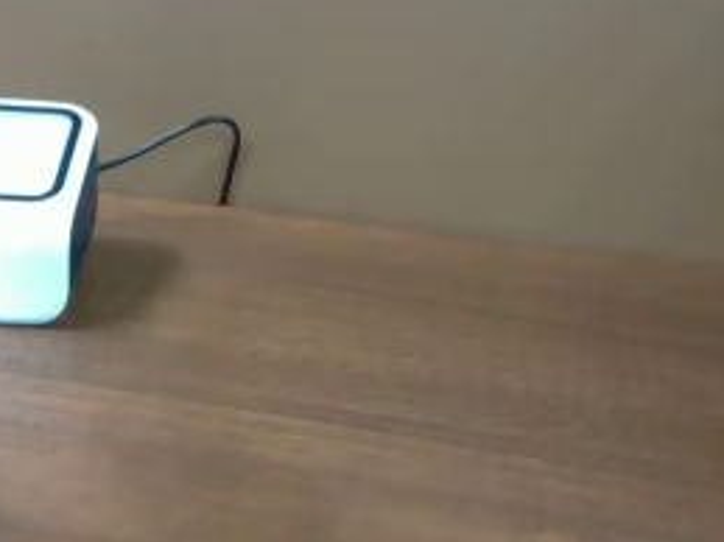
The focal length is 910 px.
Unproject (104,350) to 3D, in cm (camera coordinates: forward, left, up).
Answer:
(46.5, 13.3, -4.1)

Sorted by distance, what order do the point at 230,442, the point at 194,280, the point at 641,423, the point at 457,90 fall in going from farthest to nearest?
the point at 457,90 > the point at 194,280 > the point at 641,423 > the point at 230,442

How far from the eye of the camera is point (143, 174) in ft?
2.089

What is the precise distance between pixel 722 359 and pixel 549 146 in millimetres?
174

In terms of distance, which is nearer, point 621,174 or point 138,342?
point 138,342

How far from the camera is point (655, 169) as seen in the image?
0.607 meters

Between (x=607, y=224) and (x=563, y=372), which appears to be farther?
(x=607, y=224)

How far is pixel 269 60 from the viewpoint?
0.592 m

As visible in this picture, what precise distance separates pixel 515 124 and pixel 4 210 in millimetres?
325

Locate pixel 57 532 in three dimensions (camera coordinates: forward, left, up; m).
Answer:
(0.350, 0.119, -0.102)

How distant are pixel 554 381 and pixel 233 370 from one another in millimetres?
168

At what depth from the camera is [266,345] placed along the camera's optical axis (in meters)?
0.486

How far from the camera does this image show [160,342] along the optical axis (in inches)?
18.82

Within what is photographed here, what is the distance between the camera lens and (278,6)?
0.575 meters

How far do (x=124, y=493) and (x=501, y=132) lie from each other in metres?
0.350

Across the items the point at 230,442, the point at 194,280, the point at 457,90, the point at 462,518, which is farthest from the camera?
the point at 457,90

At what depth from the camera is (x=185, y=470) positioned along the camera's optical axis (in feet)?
1.280

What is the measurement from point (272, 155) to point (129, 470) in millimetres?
291

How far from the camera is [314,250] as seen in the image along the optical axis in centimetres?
59.1

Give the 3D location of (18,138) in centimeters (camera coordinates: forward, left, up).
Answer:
(49.9, 19.4, 7.5)

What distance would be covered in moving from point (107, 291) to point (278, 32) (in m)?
0.201

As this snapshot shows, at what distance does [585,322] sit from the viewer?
0.544 meters

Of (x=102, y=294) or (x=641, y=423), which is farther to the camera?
(x=102, y=294)
